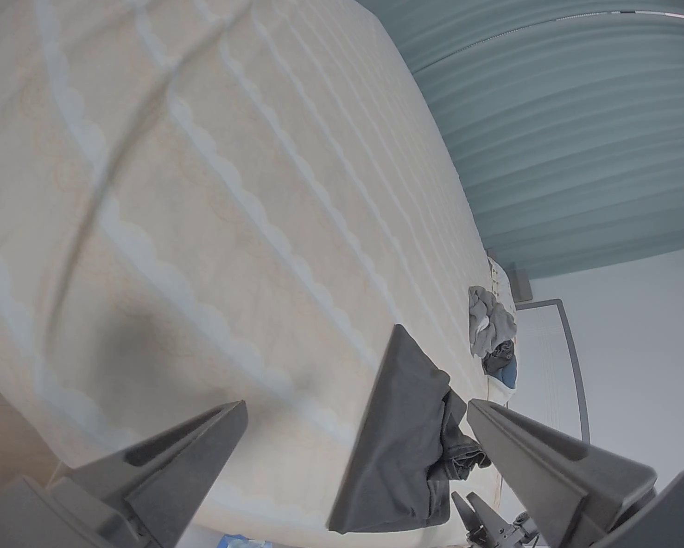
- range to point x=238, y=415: 0.085 m.
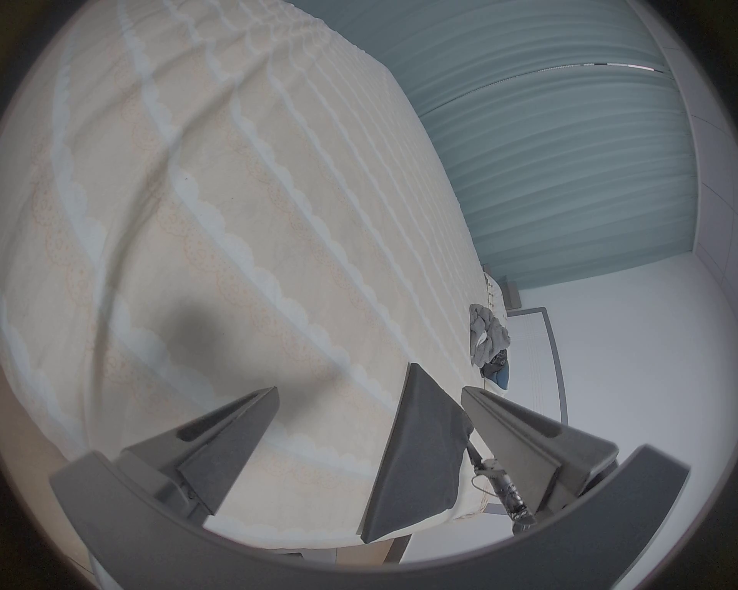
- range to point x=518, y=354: 1.200 m.
